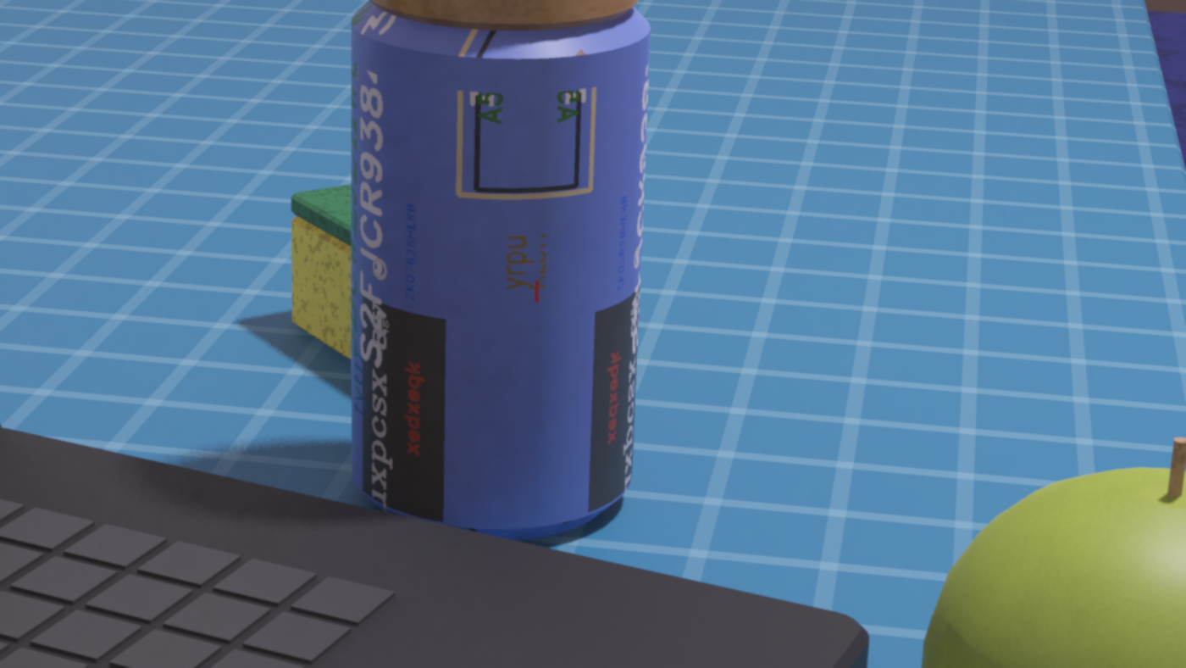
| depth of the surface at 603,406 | 57.6 cm |
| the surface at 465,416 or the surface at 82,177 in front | The surface at 465,416 |
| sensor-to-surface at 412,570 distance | 53.8 cm |
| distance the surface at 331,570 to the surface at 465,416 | 5.1 cm |
